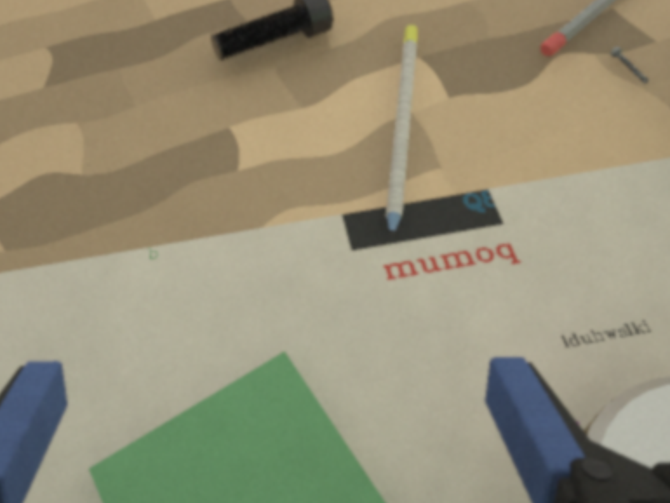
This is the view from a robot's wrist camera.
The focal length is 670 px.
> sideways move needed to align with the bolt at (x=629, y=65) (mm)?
Around 187 millimeters right.
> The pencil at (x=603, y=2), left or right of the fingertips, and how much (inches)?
7.3 inches right to line up with the pencil at (x=603, y=2).
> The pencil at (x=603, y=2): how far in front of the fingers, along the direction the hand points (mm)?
272 millimeters from the fingertips.
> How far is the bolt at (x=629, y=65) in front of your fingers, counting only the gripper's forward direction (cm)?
23.4 centimeters from the fingertips.
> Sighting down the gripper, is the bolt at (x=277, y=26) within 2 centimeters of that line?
nope
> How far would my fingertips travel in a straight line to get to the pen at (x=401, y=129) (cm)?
Roughly 21.0 centimeters.
